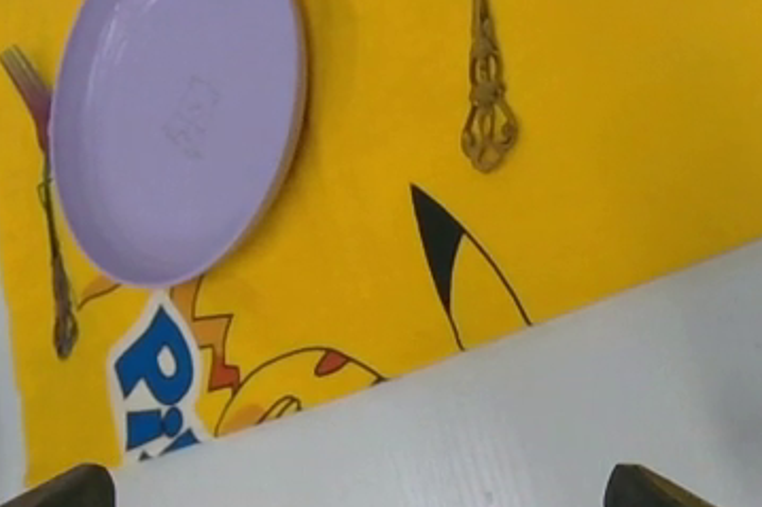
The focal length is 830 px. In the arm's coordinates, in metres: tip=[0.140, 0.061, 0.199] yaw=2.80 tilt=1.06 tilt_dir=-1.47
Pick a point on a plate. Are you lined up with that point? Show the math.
Plate: at (181, 79)
Where the gripper would land, going straight down: (681, 437)
Error right in the picture ≈ -0.269 m
Error up in the picture ≈ 0.191 m
Picture right, in the arm's axes = (cos(yaw), sin(yaw)) = (cos(2.80), sin(2.80)) = (-0.942, 0.335)
Picture up, in the arm's axes = (-sin(yaw), cos(yaw)) = (-0.335, -0.942)
Move = error right * picture right + error up * picture up = -0.269 * (-0.942, 0.335) + 0.191 * (-0.335, -0.942) = (0.189, -0.270) m
Goal = tip + move = (0.140, 0.061) + (0.189, -0.270) = (0.329, -0.209) m
Distance to move = sqrt(0.189^2 + (-0.270)^2) = 0.330 m
Lined up (within 0.02 m)? 0.330 >= 0.02, so no
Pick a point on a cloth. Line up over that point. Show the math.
Cloth: at (752, 37)
Where the gripper would land, going straight down: (681, 437)
Error right in the picture ≈ 0.028 m
Error up in the picture ≈ 0.142 m
Picture right, in the arm's axes = (cos(yaw), sin(yaw)) = (cos(2.80), sin(2.80)) = (-0.942, 0.335)
Picture up, in the arm's axes = (-sin(yaw), cos(yaw)) = (-0.335, -0.942)
Move = error right * picture right + error up * picture up = 0.028 * (-0.942, 0.335) + 0.142 * (-0.335, -0.942) = (-0.074, -0.124) m
Goal = tip + move = (0.140, 0.061) + (-0.074, -0.124) = (0.066, -0.063) m
Distance to move = sqrt((-0.074)^2 + (-0.124)^2) = 0.144 m
Lined up before the move (within 0.02 m)? 0.144 >= 0.02, so no
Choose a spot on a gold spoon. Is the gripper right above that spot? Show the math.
Gold spoon: at (493, 128)
Where the gripper would land, going straight down: (681, 437)
Error right in the picture ≈ -0.075 m
Error up in the picture ≈ 0.128 m
Picture right, in the arm's axes = (cos(yaw), sin(yaw)) = (cos(2.80), sin(2.80)) = (-0.942, 0.335)
Picture up, in the arm's axes = (-sin(yaw), cos(yaw)) = (-0.335, -0.942)
Move = error right * picture right + error up * picture up = -0.075 * (-0.942, 0.335) + 0.128 * (-0.335, -0.942) = (0.028, -0.146) m
Goal = tip + move = (0.140, 0.061) + (0.028, -0.146) = (0.168, -0.085) m
Distance to move = sqrt(0.028^2 + (-0.146)^2) = 0.149 m
Lined up (within 0.02 m)? 0.149 >= 0.02, so no
